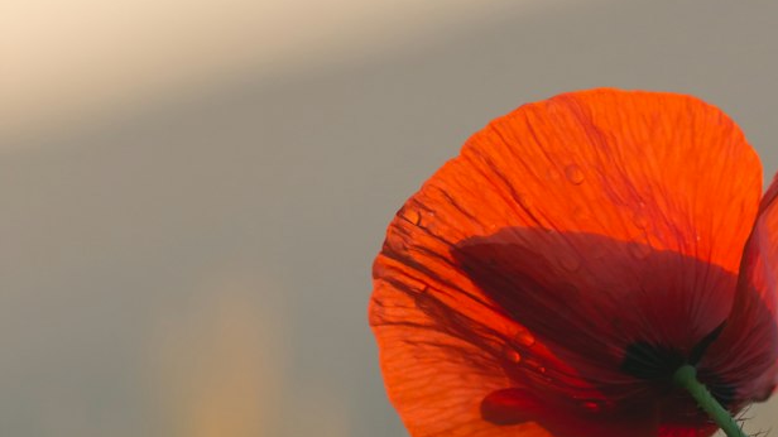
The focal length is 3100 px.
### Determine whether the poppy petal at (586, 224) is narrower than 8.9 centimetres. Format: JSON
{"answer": true}

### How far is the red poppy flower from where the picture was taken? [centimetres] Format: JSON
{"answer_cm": 43}

